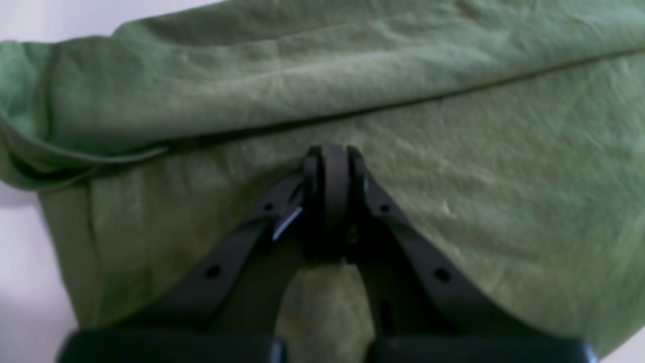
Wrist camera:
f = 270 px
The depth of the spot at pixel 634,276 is 111 mm.
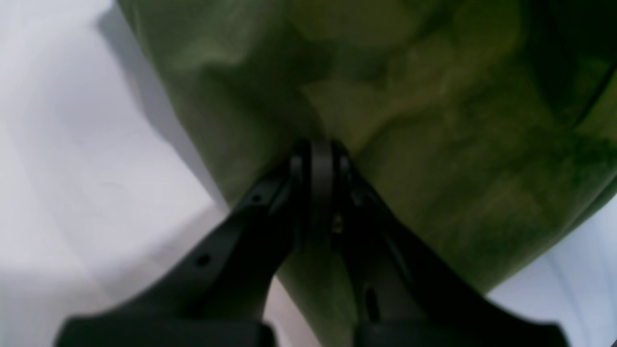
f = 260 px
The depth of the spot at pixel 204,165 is 116 mm.
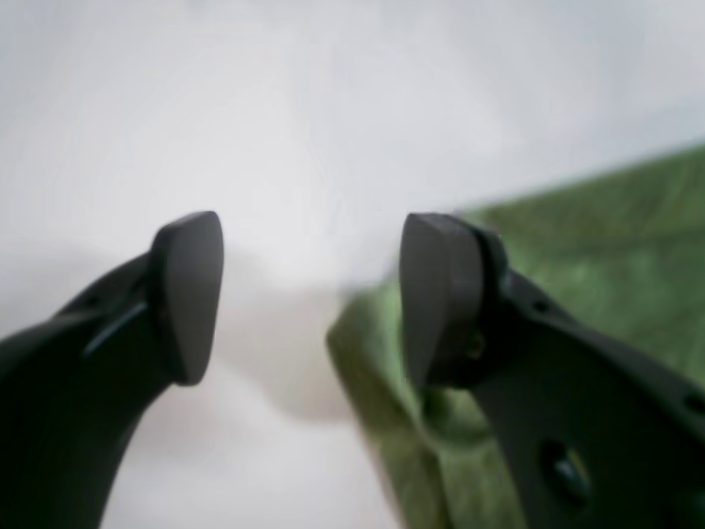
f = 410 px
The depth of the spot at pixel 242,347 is 184 mm.
